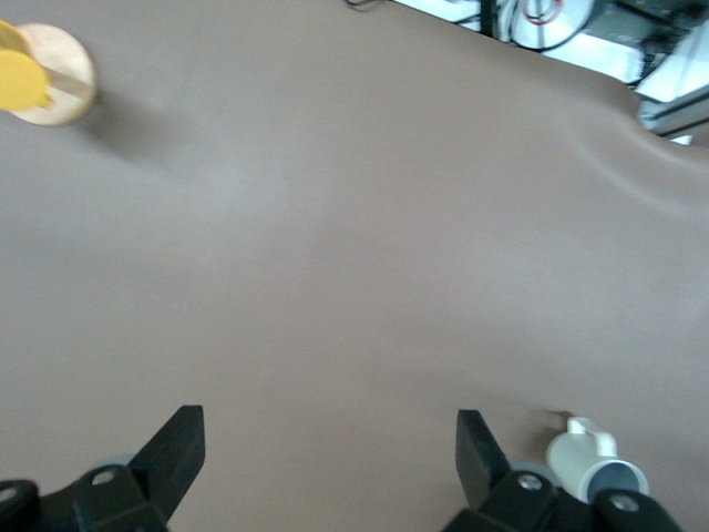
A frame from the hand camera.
From the lens, the mug at (593, 461) is about 54.3 centimeters away.
Along the camera's viewing axis, the point at (7, 217) is 58.7 centimeters out.
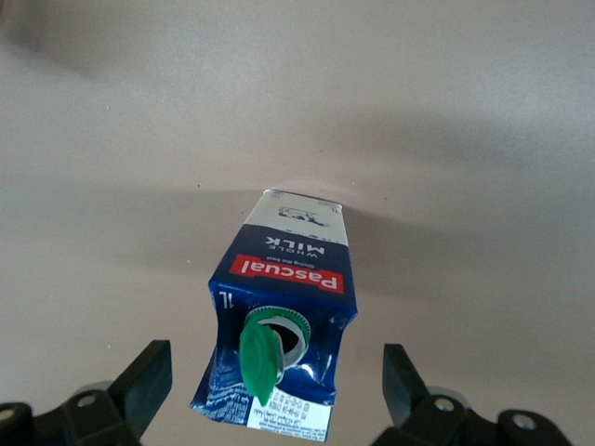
From the lens, the milk carton at (284, 321) is about 15.7 centimeters away.
Along the camera's viewing axis, the point at (315, 263) is 19.8 centimeters out.
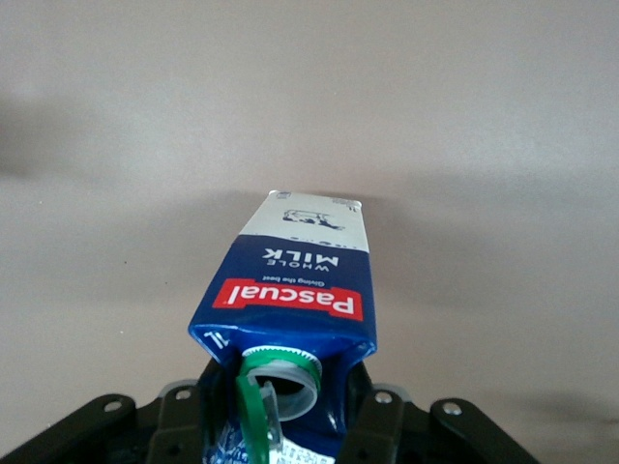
From the lens, the point at (489, 261) is about 40.6 centimeters away.
Along the camera's viewing axis, the milk at (296, 280) is 15.5 centimeters out.
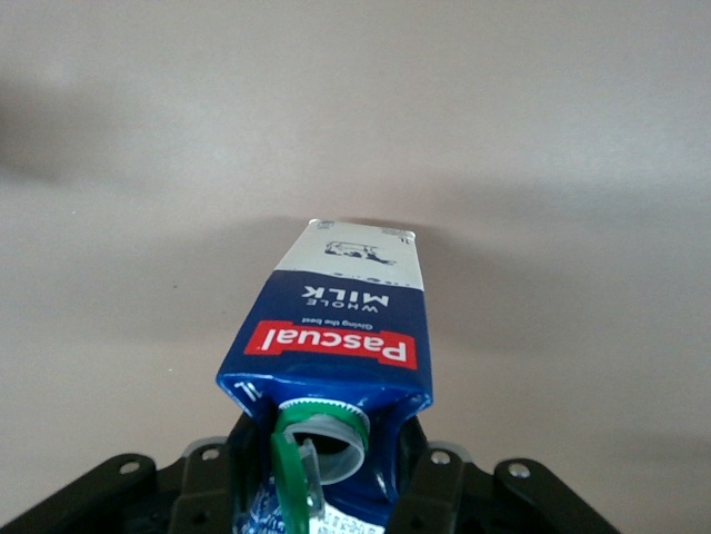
From the lens, the dark-blue gable-top milk carton at (339, 334) is about 14.8 centimeters away.
Along the camera's viewing axis, the point at (420, 73) is 34.1 centimeters out.
